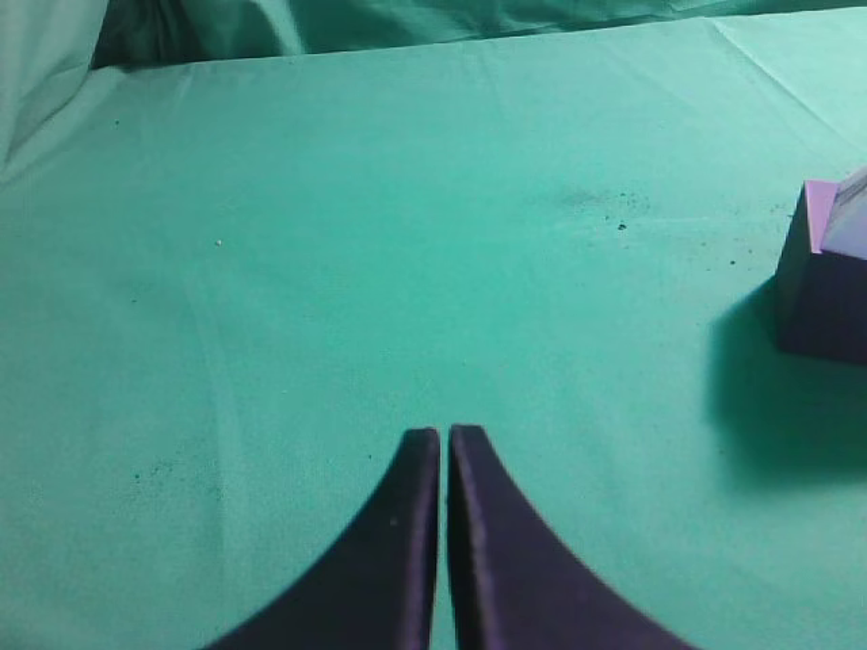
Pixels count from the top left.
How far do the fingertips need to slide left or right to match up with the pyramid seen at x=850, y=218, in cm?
18 cm right
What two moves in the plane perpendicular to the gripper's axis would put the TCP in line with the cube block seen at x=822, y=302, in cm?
17 cm right, then 3 cm down
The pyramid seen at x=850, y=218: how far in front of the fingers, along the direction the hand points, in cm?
19 cm
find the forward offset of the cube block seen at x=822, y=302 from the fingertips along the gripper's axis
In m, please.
0.18 m
